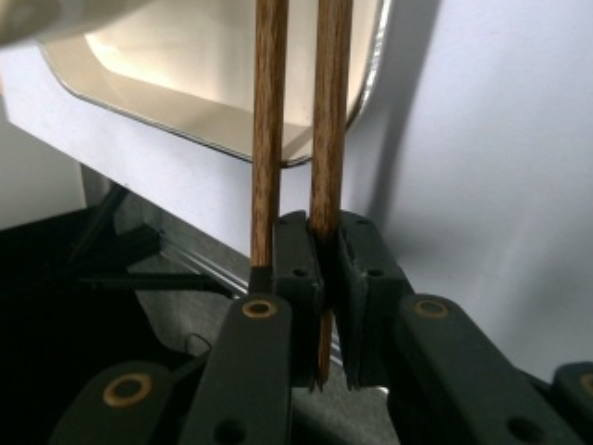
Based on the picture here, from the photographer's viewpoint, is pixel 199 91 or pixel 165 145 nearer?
pixel 199 91

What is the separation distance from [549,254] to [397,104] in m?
0.050

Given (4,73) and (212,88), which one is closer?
(212,88)

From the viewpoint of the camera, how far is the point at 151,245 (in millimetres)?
1311

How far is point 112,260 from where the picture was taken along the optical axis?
1.211 m

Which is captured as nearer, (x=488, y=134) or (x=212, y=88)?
(x=488, y=134)

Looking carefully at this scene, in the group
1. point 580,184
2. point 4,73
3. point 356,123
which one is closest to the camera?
point 580,184

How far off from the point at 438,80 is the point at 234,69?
63mm

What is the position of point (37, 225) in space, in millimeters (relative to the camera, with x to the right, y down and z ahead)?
(-709, 8, 1067)

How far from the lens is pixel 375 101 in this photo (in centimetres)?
10.5

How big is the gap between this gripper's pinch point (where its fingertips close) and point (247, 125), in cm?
4.3

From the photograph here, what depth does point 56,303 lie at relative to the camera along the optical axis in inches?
43.75

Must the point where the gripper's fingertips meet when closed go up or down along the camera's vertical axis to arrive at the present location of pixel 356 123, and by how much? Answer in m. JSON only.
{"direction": "up", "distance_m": 0.034}

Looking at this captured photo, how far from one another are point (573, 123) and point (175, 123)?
0.351ft

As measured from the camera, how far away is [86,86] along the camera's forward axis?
15.6 cm

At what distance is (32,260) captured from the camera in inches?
42.38

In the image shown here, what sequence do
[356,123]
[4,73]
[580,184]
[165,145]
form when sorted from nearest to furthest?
1. [580,184]
2. [356,123]
3. [165,145]
4. [4,73]

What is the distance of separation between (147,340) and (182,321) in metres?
0.152

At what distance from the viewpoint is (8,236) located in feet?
3.312

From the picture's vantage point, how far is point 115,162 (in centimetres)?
19.0

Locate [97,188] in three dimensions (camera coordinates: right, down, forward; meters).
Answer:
(-0.704, -0.121, 1.388)

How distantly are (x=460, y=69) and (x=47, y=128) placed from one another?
22.2cm

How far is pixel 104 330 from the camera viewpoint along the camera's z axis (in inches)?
50.57

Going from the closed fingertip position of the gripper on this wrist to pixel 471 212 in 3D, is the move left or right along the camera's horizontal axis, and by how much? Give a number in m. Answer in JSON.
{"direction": "right", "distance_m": 0.039}

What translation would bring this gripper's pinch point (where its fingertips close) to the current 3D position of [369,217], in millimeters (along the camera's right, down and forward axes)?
(17, -9, 5)

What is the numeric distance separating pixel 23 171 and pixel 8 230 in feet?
0.910

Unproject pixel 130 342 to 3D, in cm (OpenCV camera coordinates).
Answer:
(-58.5, 42.1, 138.9)
